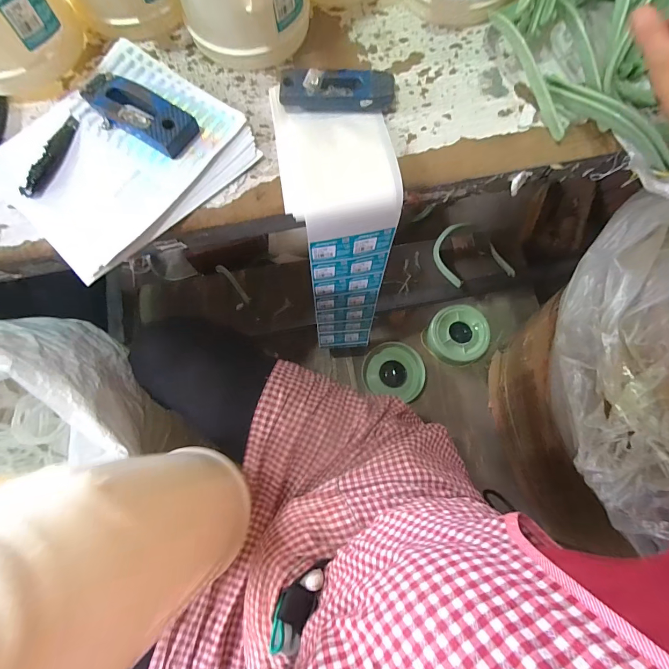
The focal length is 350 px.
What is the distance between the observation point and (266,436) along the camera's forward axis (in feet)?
1.485

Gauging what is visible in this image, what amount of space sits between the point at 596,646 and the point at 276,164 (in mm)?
464

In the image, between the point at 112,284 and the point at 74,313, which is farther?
the point at 112,284

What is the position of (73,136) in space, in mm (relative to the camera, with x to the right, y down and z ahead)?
(-301, -228, 402)

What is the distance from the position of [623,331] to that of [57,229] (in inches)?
25.63

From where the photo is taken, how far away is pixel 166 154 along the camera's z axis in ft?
1.295

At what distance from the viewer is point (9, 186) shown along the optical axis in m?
0.381

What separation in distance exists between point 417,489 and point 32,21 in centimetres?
68.0

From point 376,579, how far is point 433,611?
0.054 m

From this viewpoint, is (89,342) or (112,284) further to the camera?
(112,284)

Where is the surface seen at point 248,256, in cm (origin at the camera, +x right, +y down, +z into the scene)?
(-27.1, -24.5, 110.4)

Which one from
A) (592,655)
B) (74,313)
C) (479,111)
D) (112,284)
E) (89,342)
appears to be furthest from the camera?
(112,284)

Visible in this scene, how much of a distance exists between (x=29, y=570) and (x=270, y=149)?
1.379ft

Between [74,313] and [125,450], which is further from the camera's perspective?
[74,313]

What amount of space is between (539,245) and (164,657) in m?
1.168

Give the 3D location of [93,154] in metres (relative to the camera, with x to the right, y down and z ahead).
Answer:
(-0.275, -0.205, 0.398)

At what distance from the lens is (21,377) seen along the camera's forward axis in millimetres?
401

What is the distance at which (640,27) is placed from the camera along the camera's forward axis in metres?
0.310

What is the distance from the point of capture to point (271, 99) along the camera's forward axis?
428 mm

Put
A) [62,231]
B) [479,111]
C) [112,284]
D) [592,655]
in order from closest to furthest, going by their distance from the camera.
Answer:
[592,655]
[62,231]
[479,111]
[112,284]

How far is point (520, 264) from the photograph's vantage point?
3.312ft

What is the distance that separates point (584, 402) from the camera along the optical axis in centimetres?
43.5

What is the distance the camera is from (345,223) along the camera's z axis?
0.412 meters
